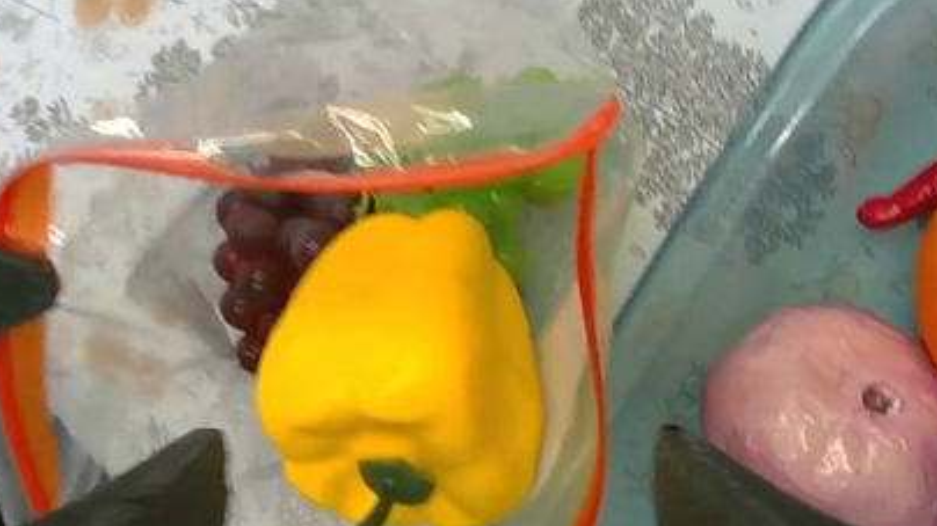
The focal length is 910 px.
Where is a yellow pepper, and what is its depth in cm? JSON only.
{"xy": [397, 376], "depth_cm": 22.1}
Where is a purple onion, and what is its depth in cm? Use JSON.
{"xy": [826, 399], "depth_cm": 24.0}
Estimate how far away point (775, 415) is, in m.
0.245
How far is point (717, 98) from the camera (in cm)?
32.9
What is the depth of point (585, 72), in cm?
35.9
